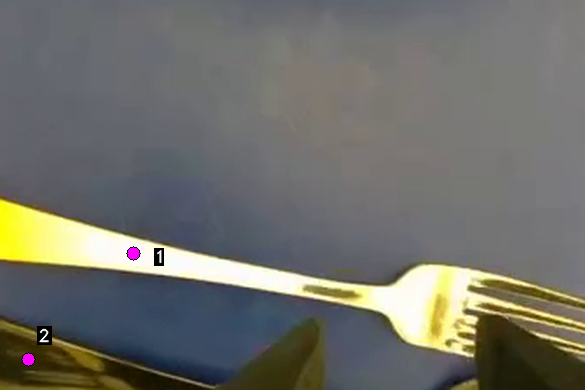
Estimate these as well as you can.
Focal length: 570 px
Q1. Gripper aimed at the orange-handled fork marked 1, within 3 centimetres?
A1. no

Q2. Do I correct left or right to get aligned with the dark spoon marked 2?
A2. left

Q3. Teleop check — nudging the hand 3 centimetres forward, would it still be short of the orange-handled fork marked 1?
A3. no

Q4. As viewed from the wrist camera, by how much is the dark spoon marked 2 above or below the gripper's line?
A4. down by 0.9 centimetres

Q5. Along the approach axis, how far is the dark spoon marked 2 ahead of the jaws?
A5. ~0.7 centimetres

